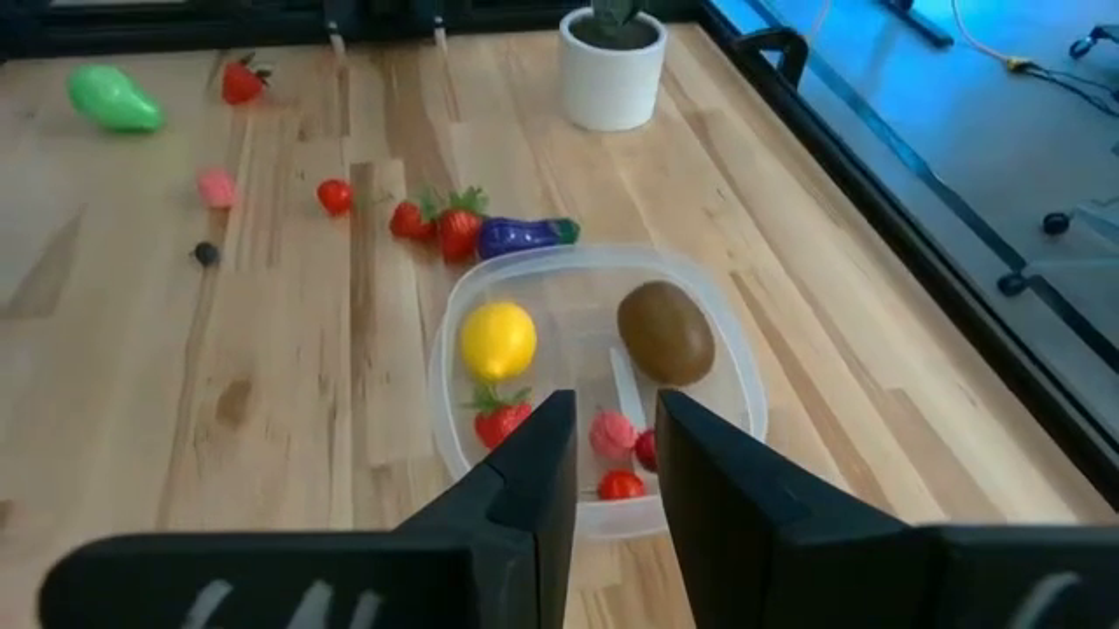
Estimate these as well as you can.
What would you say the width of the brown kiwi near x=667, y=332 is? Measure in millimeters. Roughly 50 mm.
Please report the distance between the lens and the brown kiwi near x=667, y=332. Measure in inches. Around 12.8 in.
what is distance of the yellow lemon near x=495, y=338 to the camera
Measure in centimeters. That's 32.7 cm.
